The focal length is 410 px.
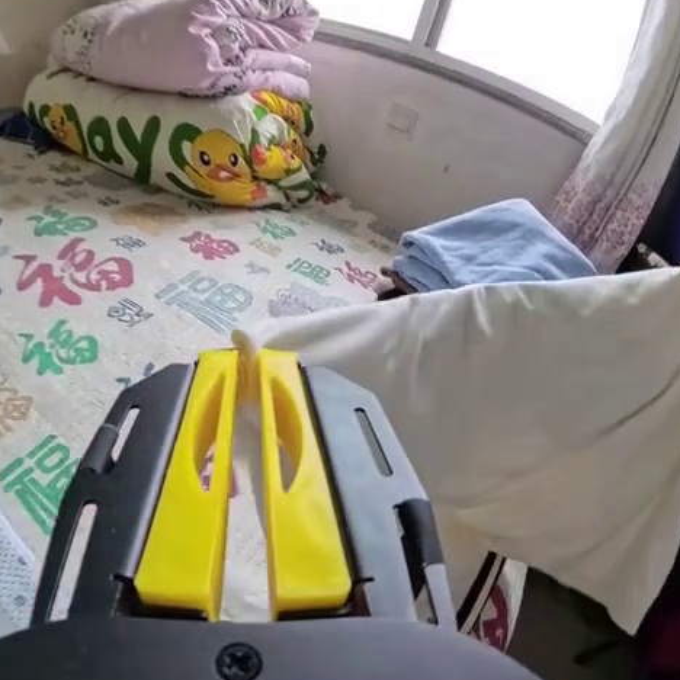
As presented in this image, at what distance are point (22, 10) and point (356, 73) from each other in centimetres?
205.2

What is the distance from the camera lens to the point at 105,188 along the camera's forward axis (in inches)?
49.54

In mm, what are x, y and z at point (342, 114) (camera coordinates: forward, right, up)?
(1821, 50, 1087)

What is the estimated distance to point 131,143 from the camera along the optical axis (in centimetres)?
122.1

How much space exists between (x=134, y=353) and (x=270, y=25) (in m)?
1.255

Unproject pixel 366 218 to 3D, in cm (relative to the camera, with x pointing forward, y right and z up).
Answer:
(184.1, 13.5, 55.2)

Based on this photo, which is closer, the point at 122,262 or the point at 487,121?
the point at 122,262

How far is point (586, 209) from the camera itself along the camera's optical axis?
4.460 ft

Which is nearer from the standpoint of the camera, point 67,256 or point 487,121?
point 67,256

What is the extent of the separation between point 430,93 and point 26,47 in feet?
7.627

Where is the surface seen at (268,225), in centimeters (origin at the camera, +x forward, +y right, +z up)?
(141.8, -24.9, 41.1)

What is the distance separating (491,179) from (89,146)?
168.2 centimetres

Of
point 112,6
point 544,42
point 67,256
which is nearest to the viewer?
point 67,256

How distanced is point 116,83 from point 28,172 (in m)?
0.494

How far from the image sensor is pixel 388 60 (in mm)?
1646

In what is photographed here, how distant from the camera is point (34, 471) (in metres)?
0.443

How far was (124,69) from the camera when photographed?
1.121 meters

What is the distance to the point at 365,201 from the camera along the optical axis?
1.933 m

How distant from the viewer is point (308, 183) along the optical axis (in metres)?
1.631

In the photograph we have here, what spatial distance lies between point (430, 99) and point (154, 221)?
1.318 meters

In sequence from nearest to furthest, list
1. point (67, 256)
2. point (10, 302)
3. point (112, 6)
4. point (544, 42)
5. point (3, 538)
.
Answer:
point (3, 538) < point (10, 302) < point (67, 256) < point (112, 6) < point (544, 42)

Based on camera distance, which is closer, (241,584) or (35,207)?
(241,584)

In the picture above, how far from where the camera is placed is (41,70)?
1.700 meters
